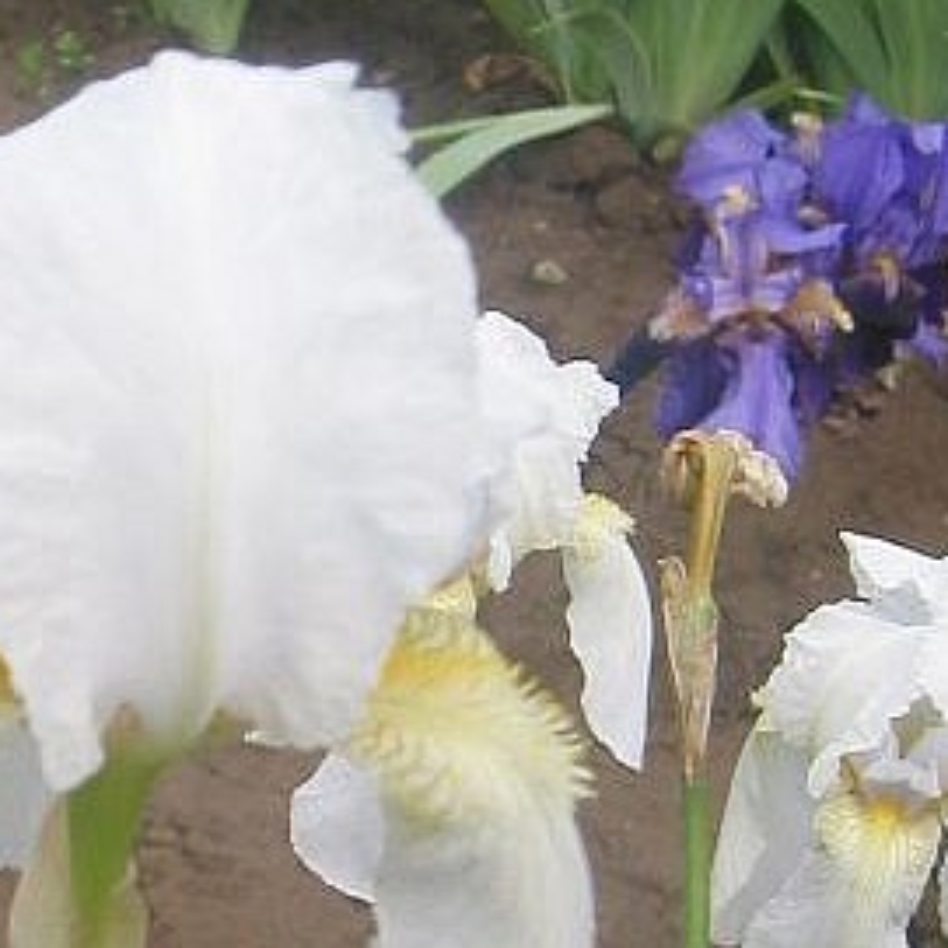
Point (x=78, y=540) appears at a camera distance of 53 centimetres.
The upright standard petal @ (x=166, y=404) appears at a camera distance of 53 centimetres.
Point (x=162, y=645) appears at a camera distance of 54 centimetres.
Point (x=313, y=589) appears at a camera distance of 53 centimetres.
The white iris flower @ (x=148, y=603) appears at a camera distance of 53 centimetres.
